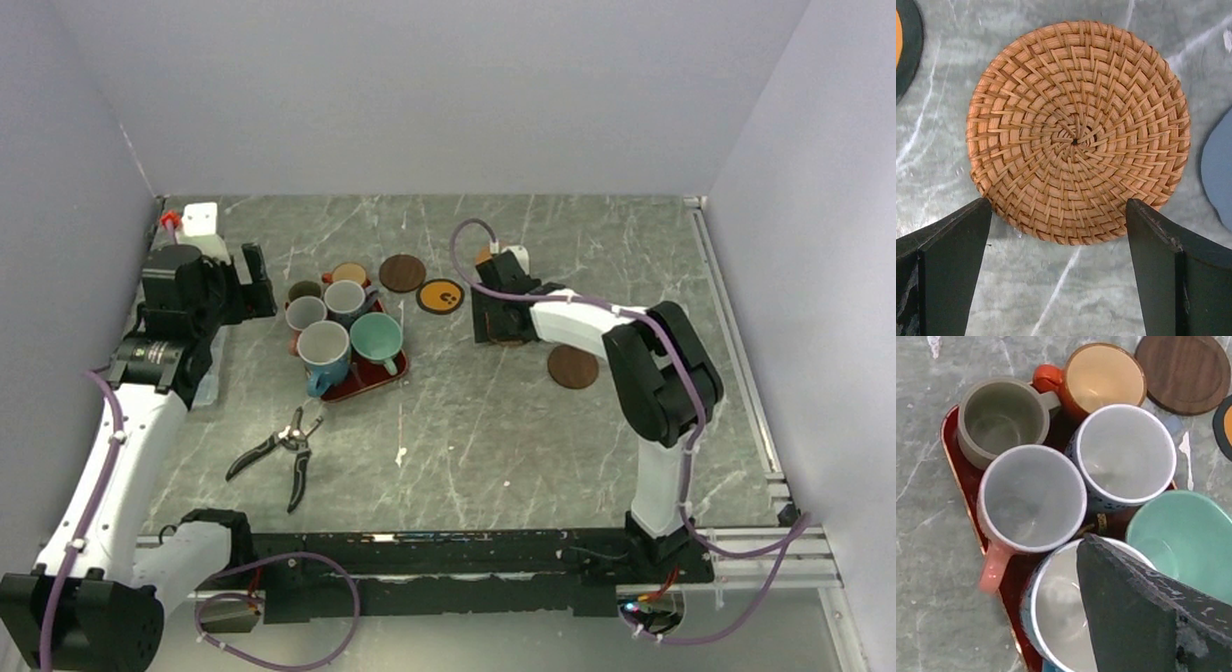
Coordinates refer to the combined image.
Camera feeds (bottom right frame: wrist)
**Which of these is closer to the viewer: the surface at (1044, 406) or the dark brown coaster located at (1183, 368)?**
surface at (1044, 406)

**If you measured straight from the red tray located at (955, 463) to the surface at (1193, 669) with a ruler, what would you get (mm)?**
314

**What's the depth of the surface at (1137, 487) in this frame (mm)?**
355

